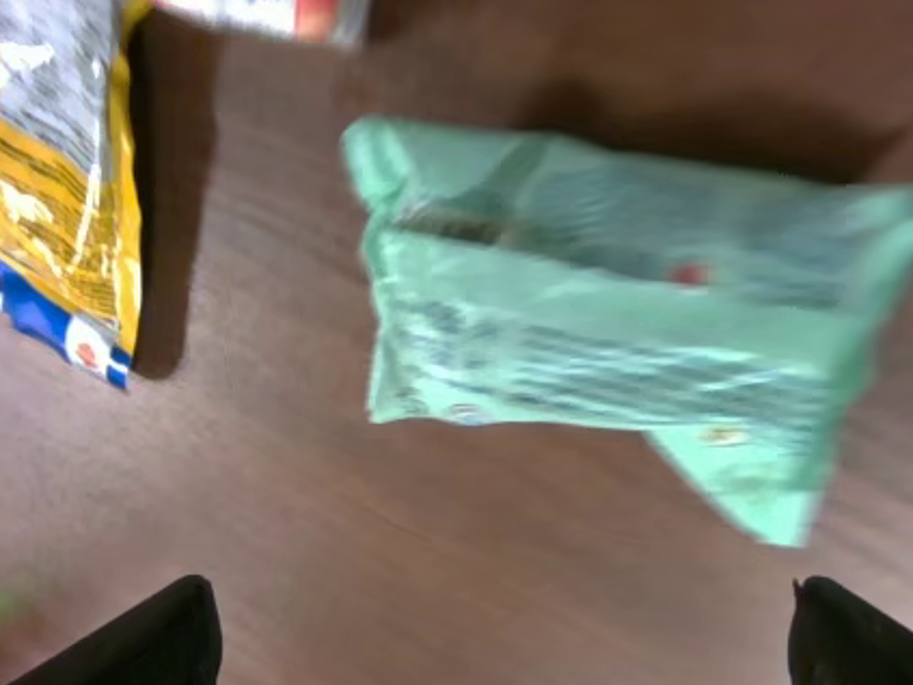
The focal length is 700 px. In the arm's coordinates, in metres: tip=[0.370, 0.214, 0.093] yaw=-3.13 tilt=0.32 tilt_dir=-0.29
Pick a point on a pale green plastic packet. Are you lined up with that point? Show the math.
Pale green plastic packet: pixel (646, 294)
Going straight down, the gripper lands at: (584, 432)
Gap right in the image ≈ 0.010 m
Gap up in the image ≈ 0.031 m
Image right, in the arm's axes = (cos(yaw), sin(yaw)) = (cos(-3.13), sin(-3.13)) = (-1.000, -0.012)
Image up, in the arm's axes = (-sin(yaw), cos(yaw)) = (0.012, -1.000)
Move = gap right * image right + gap up * image up = 0.010 * (-1.000, -0.012) + 0.031 * (0.012, -1.000) = (-0.010, -0.031) m
Target = tip + move = (0.370, 0.214) + (-0.010, -0.031) = (0.360, 0.183) m
Distance to move = sqrt((-0.010)^2 + (-0.031)^2) = 0.033 m
Lined up (within 0.02 m)? 0.033 >= 0.02, so no
